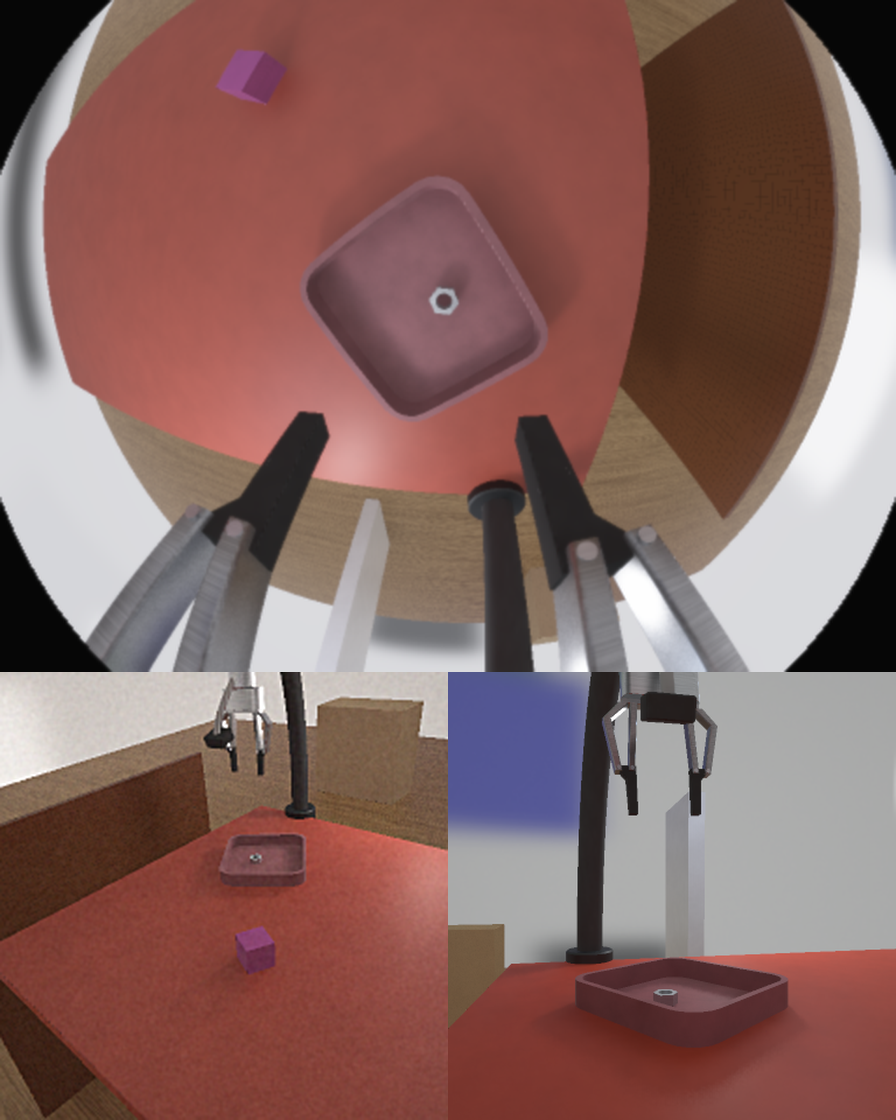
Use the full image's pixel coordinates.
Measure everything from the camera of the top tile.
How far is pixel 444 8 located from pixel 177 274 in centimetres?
50.4

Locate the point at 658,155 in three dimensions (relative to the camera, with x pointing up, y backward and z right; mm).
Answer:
(429, -488, 505)

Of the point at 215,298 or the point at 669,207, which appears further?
the point at 669,207

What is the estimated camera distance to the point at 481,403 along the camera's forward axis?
1.147 ft

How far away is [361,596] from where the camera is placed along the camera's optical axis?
3.604 ft

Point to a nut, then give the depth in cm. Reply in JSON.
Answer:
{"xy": [437, 304], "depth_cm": 29.9}

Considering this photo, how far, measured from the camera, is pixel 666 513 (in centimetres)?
172.1

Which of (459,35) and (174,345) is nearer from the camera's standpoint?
(459,35)

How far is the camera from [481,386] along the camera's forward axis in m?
0.305

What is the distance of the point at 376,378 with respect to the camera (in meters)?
0.328

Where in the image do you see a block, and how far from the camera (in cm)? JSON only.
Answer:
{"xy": [252, 75], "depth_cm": 17.8}

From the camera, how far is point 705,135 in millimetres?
317

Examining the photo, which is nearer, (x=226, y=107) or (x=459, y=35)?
(x=459, y=35)

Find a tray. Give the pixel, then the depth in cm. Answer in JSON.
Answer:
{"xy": [398, 307], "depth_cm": 30.9}

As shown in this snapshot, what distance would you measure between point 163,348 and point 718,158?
1060mm

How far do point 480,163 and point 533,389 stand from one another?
0.847 feet

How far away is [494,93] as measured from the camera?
22.8cm

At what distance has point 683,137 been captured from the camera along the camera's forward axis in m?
0.384

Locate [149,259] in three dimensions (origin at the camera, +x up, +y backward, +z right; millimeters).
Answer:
(125, -297, -491)

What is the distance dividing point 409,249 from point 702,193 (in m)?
0.574
